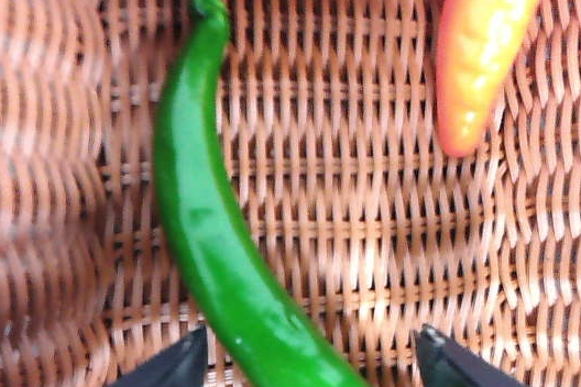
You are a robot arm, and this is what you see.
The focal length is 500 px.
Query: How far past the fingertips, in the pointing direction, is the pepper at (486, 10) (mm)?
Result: 49 mm
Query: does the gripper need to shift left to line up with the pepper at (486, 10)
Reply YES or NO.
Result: NO
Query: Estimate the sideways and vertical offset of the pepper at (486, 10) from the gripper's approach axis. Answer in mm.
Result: right 52 mm / up 84 mm
